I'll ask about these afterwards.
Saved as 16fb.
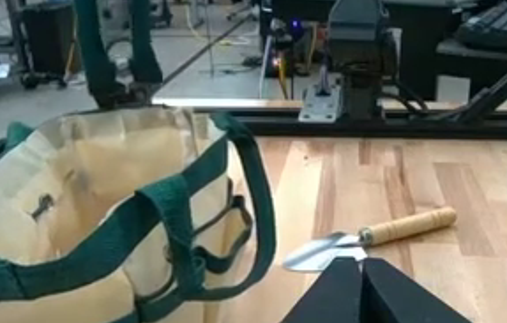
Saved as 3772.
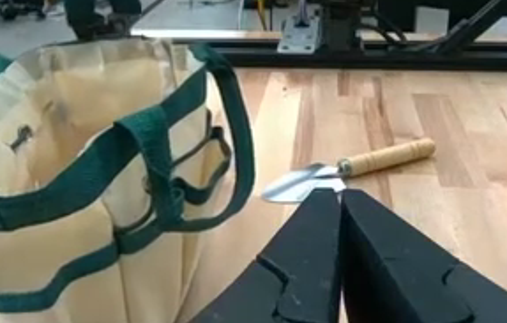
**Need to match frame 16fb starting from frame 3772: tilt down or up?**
up

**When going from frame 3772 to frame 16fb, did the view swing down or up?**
up

